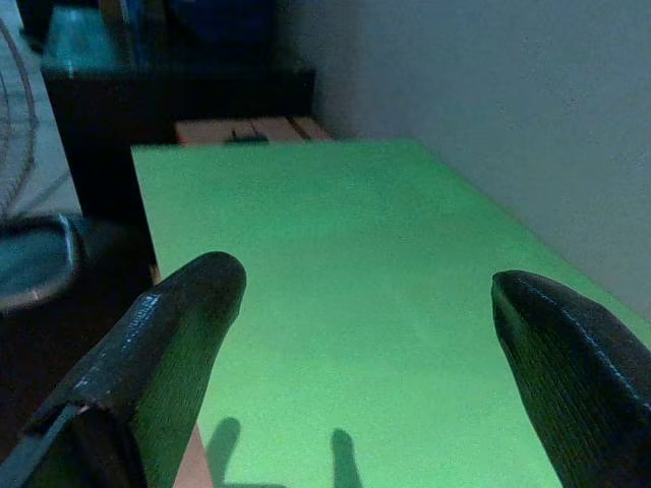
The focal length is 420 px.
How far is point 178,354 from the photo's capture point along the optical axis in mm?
70

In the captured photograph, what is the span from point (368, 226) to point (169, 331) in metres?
0.416

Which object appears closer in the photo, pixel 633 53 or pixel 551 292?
pixel 551 292

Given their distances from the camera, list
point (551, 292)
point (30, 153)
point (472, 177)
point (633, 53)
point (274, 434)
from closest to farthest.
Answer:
point (551, 292)
point (274, 434)
point (633, 53)
point (30, 153)
point (472, 177)

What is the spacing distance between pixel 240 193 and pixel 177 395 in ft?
1.399

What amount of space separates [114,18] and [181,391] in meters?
1.148

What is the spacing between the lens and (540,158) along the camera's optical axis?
1.652 feet

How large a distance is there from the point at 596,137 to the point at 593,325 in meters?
0.467

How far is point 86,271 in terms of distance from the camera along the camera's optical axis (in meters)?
0.645

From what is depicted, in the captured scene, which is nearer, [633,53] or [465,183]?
[633,53]

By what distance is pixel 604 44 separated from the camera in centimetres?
41.5

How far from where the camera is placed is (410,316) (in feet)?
1.219

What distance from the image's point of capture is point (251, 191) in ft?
1.600

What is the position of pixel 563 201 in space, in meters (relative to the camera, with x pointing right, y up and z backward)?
(0.280, 0.062, -0.490)

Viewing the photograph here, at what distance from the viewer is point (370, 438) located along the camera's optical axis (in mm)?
276

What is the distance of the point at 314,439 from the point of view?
269 millimetres

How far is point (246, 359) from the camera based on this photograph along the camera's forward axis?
30.5 centimetres

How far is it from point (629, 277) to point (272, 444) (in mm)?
415

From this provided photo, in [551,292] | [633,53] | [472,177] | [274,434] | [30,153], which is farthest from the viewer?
[472,177]

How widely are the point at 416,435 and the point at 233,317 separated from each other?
229 millimetres

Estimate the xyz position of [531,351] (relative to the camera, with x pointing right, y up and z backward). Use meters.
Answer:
(0.040, -0.020, -0.082)

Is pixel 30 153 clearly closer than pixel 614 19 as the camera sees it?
No

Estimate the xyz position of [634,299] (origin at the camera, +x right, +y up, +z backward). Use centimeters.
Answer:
(32.8, -5.0, -43.9)
